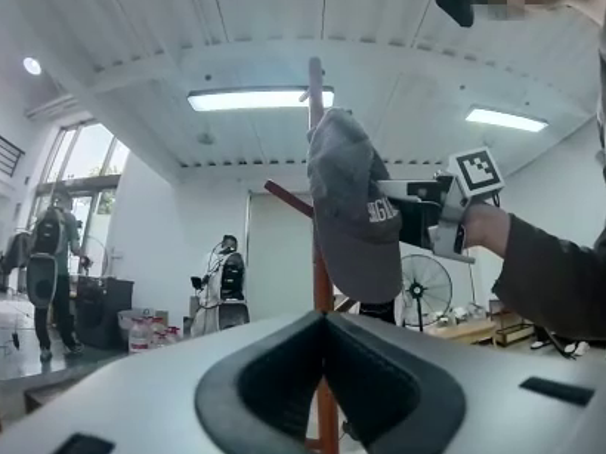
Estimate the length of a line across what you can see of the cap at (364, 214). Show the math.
Physical span: about 10.2 cm
Opposite edges: (314, 220), (398, 211)
Apparent span = sqrt((398 - 314)^2 + (220 - 211)^2) = 84 px
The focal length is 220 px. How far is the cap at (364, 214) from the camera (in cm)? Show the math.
Distance = focal length * physical span / apparent span = 220 * 10.2 / 84 = 26.7 cm
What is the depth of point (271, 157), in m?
3.176
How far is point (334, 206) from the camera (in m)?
0.254
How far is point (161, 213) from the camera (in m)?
3.053
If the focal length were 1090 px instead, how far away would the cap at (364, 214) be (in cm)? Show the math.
Distance = focal length * physical span / apparent span = 1090 * 10.2 / 84 = 132.4 cm
